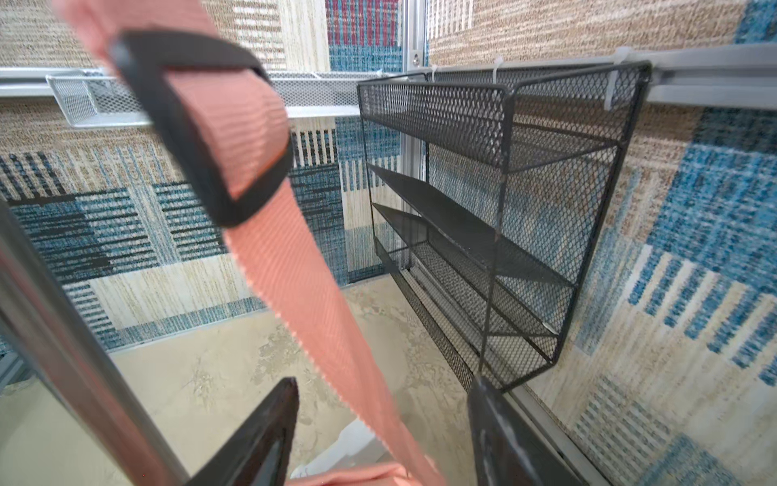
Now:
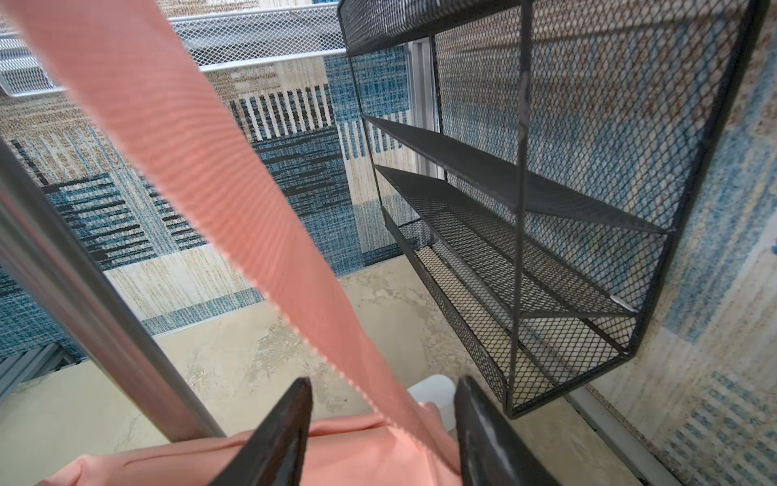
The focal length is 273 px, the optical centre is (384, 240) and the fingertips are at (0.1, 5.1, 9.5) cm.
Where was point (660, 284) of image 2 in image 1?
[570, 316]
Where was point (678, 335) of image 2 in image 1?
[582, 350]
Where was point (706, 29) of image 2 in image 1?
[596, 168]
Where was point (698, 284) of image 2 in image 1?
[593, 318]
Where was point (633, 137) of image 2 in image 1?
[559, 218]
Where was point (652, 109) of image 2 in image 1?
[569, 203]
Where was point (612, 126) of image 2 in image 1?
[547, 208]
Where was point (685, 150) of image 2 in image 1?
[586, 234]
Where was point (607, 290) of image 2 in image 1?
[541, 318]
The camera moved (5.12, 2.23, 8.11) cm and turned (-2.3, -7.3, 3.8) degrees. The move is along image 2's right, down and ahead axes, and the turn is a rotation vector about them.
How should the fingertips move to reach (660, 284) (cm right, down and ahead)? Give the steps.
In image 1: (570, 316)
Lens distortion: small
With the camera's turn undone = (570, 316) rotated by (2.3, 7.3, -3.8) degrees = (629, 297)
Parallax in x = 629 - 660 = -31 px
Pixels from centre = 629 - 384 = 245 px
Depth = (focal length × move right - pixels from centre × move ahead) / parallax = (273 × 5.12 - 245 × 8.11) / (-31) = (1397.76 - 1986.95) / (-31) = -589.19 / (-31) = 19.0 cm
Right of the camera ≈ 19.3 cm
Down from the camera ≈ 2.8 cm
From the fingertips = (right, down, depth) - fingertips = (19.3, 2.8, 19.0) - (0.1, 5.1, 9.5) = (19.2, -2.3, 9.5) cm
Between the fingers? no
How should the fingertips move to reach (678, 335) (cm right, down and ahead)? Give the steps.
In image 1: (582, 350)
Lens distortion: small
With the camera's turn undone = (582, 350) rotated by (2.3, 7.3, -3.8) degrees = (645, 333)
Parallax in x = 645 - 678 = -33 px
Pixels from centre = 645 - 384 = 261 px
Depth = (focal length × move right - pixels from centre × move ahead) / parallax = (273 × 5.12 - 261 × 8.11) / (-33) = (1397.76 - 2116.71) / (-33) = -718.95 / (-33) = 21.8 cm
Right of the camera ≈ 23.5 cm
Down from the camera ≈ 7.1 cm
From the fingertips = (right, down, depth) - fingertips = (23.5, 7.1, 21.8) - (0.1, 5.1, 9.5) = (23.4, 2.0, 12.3) cm
Between the fingers? no
